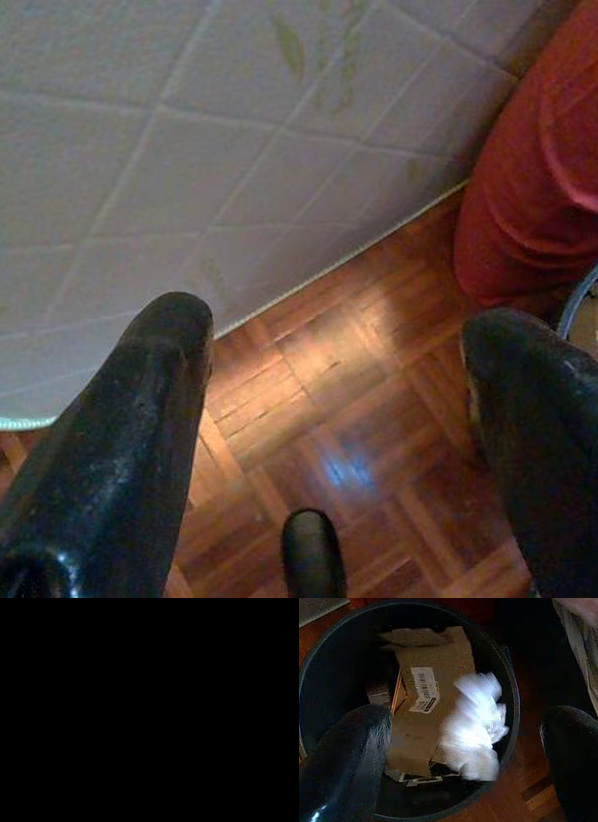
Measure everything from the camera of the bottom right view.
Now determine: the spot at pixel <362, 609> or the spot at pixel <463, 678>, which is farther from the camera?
the spot at pixel <463, 678>

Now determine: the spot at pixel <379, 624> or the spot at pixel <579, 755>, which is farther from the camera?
the spot at pixel <379, 624>

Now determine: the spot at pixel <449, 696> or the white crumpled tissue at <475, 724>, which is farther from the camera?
the spot at pixel <449, 696>

